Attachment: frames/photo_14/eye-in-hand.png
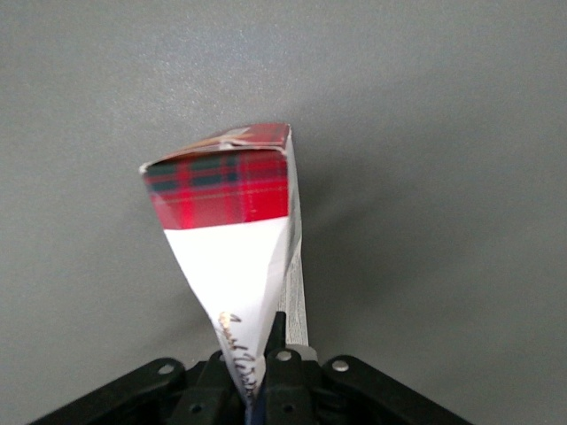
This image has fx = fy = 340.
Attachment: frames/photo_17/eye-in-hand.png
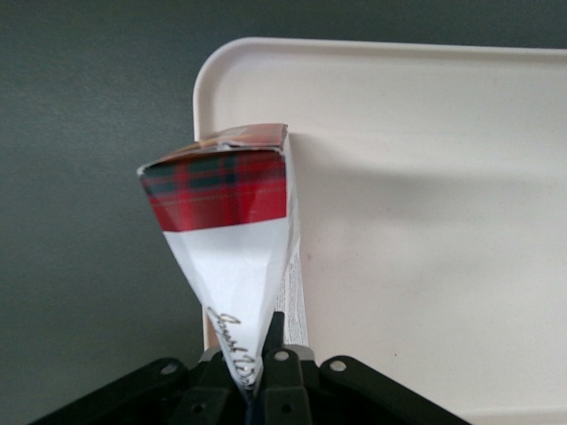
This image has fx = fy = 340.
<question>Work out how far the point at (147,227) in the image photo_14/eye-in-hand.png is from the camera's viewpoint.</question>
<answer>Approximately 0.21 m.</answer>
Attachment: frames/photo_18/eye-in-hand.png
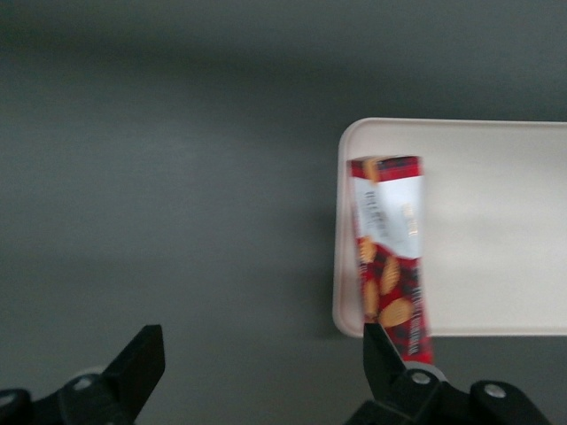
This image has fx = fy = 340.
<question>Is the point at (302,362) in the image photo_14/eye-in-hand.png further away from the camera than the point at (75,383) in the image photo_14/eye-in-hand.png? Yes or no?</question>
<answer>No.</answer>
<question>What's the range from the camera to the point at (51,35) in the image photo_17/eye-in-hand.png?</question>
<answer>0.19 m.</answer>
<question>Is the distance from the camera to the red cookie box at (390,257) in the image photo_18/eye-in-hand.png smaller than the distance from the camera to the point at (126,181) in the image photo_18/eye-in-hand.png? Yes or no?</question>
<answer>Yes.</answer>
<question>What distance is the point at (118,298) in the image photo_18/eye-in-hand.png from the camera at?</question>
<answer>0.41 m from the camera.</answer>
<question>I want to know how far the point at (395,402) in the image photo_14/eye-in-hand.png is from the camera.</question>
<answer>It's roughly 0.09 m from the lens.</answer>
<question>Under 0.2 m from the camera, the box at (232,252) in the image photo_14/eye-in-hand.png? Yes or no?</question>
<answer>Yes.</answer>
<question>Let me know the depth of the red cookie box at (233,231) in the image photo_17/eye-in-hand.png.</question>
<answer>0.09 m.</answer>
